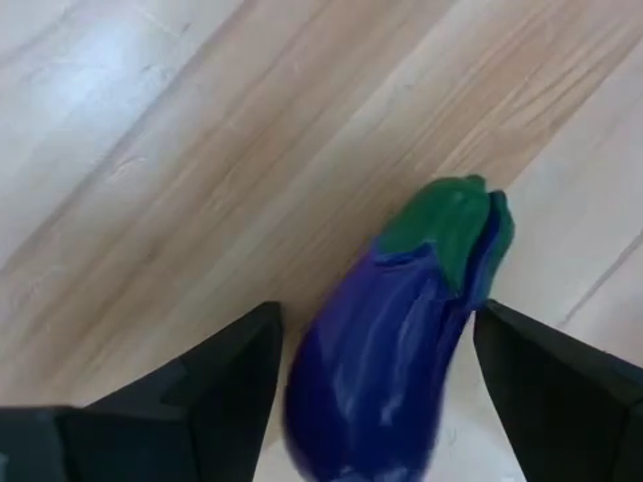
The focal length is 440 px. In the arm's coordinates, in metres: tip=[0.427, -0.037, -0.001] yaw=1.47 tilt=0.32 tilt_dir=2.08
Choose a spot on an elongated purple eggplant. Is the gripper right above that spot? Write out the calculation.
Elongated purple eggplant: at (390, 362)
Spot straight below the gripper: (373, 321)
Gap right in the image ~ -0.004 m
Gap up in the image ~ -0.001 m
Image right, in the arm's axes = (cos(yaw), sin(yaw)) = (cos(1.47), sin(1.47)) = (0.101, 0.995)
Image up, in the arm's axes = (-sin(yaw), cos(yaw)) = (-0.995, 0.101)
Move = gap right * image right + gap up * image up = -0.004 * (0.101, 0.995) + (-0.001) * (-0.995, 0.101) = (0.001, -0.004) m
New position = tip + move = (0.427, -0.037) + (0.001, -0.004) = (0.428, -0.041) m
Distance to move = sqrt(0.001**2 + (-0.004)**2) = 0.004 m
Lined up (within 0.02 m)? 0.004 < 0.02, so yes
